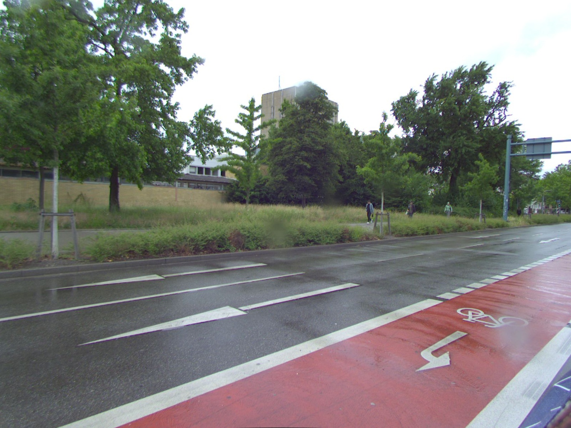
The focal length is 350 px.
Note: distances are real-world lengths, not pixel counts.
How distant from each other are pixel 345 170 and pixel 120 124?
2773cm

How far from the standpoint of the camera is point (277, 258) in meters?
10.4

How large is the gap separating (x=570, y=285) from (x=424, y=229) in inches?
482

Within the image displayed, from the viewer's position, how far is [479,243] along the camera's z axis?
16118 millimetres

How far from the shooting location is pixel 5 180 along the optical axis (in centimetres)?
2258

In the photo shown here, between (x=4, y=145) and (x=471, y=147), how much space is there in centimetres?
4061

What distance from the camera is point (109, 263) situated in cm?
818

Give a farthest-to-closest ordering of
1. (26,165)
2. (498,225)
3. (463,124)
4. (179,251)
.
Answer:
1. (463,124)
2. (498,225)
3. (26,165)
4. (179,251)

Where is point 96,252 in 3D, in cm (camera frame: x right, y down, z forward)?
(-452, 89, 843)

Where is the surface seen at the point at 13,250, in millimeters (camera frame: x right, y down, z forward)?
(-5766, 738, 7449)

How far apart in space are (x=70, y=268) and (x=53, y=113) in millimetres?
3439

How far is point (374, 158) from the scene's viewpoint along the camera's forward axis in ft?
57.8

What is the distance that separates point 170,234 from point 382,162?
11.4 m

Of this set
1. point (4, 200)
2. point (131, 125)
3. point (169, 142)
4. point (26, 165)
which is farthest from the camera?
point (4, 200)

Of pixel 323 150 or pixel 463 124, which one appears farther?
pixel 463 124

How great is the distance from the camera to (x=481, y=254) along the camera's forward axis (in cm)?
1215

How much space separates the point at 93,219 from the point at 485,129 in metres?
41.3

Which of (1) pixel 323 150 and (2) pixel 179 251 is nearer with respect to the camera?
(2) pixel 179 251

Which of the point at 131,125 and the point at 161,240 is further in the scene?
the point at 131,125

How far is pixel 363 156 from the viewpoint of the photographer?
3887cm

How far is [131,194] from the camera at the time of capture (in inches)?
1136

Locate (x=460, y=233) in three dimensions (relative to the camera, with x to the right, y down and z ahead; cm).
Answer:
(1090, 115, 2217)

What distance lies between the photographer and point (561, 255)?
12234 millimetres
